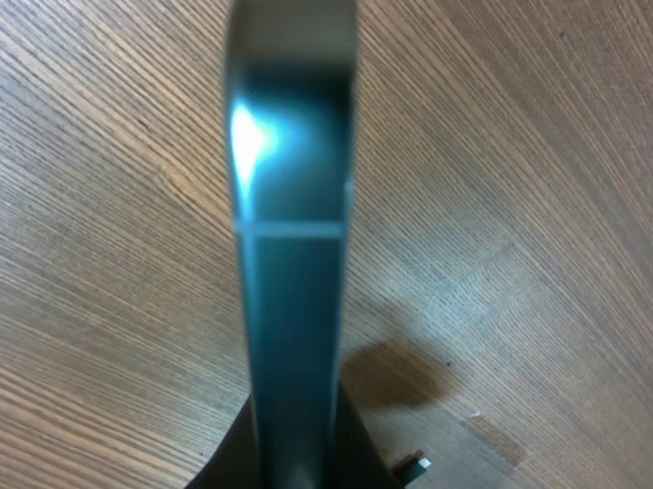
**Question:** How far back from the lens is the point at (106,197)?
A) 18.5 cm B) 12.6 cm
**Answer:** A

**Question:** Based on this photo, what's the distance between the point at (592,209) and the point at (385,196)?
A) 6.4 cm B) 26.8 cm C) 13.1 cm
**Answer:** C

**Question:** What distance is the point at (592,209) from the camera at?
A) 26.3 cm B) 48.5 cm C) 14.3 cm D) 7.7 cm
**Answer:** A

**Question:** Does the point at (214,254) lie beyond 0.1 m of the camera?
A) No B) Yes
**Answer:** B

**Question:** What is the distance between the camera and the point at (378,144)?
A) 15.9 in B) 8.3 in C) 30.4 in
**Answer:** B

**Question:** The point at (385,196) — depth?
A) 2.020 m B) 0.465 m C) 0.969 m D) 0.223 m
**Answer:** D

